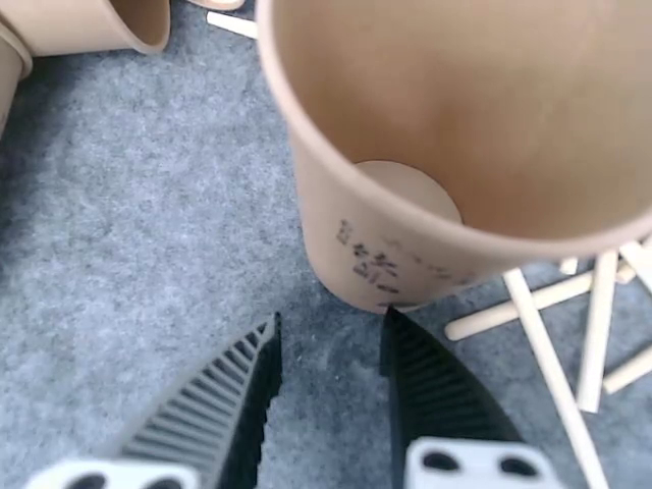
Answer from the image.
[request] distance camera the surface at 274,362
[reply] 11.4 centimetres
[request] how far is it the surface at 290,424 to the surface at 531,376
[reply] 7.1 centimetres
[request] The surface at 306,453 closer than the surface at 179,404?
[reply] no
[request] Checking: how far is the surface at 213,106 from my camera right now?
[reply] 15.3 centimetres
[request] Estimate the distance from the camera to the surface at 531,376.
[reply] 13.4 centimetres
